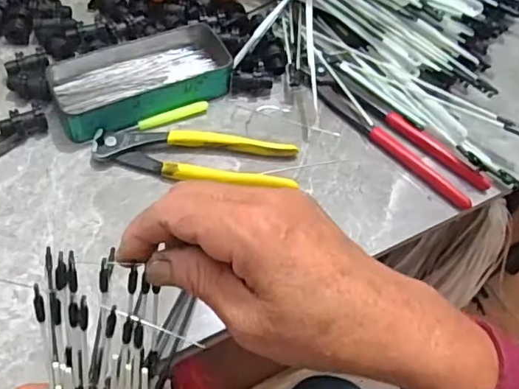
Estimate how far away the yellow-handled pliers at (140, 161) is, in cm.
44.0
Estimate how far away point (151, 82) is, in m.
0.460
